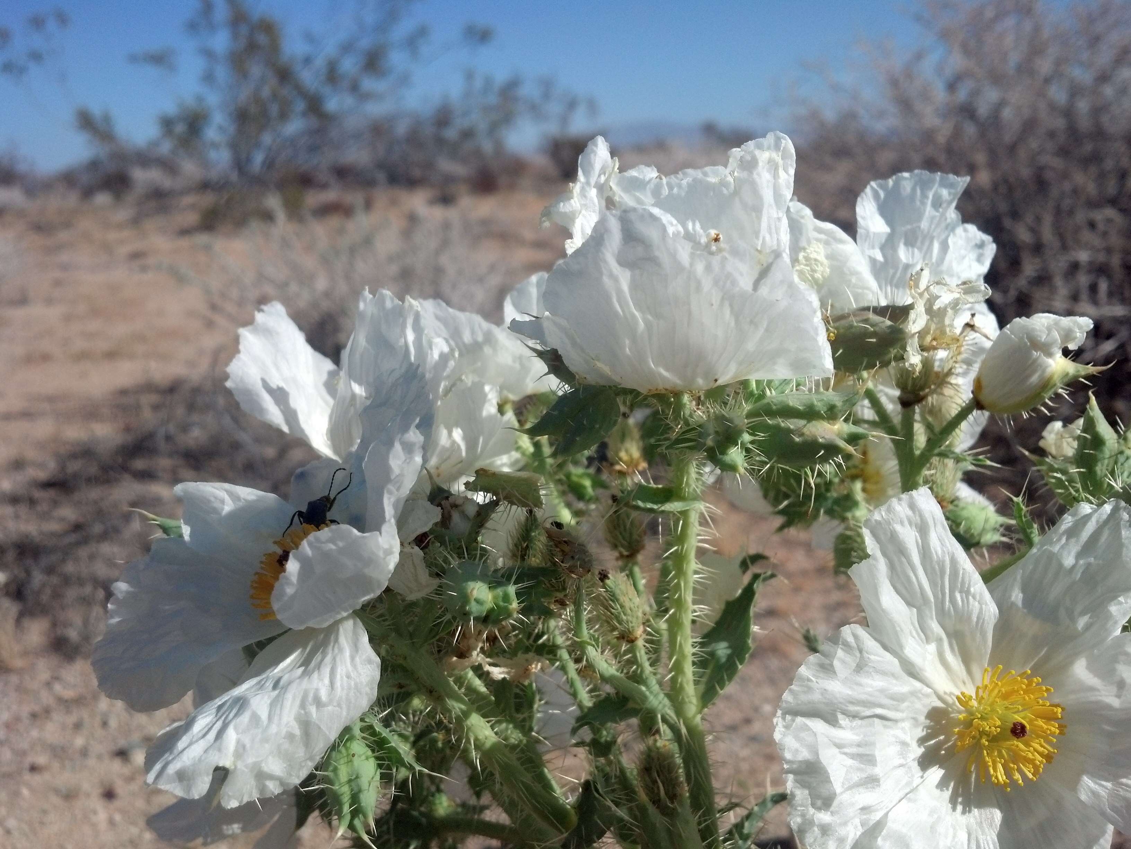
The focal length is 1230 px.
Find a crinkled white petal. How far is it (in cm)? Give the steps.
Pixel: (674, 312)
Edges: (545, 292), (826, 337)
Apparent size = √((826 - 545)² + (337 - 292)²) = 285 px
Real size ≈ 5.4 cm
Depth = focal length × real size / apparent size = 1230 × 5.4 / 285 = 23.3 cm
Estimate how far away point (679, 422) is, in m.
0.24
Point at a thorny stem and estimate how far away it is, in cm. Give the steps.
Pixel: (476, 732)
Edges: (363, 612), (567, 830)
Apparent size = √((567 - 363)² + (830 - 612)²) = 299 px
Real size ≈ 6.2 cm
Depth = focal length × real size / apparent size = 1230 × 6.2 / 299 = 25.5 cm
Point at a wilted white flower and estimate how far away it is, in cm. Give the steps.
Pixel: (265, 602)
Edges: (153, 782), (421, 371)
Apparent size = √((421 - 153)² + (782 - 371)²) = 491 px
Real size ≈ 9.6 cm
Depth = focal length × real size / apparent size = 1230 × 9.6 / 491 = 24.0 cm
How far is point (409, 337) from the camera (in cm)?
27.4
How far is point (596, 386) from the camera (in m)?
0.24
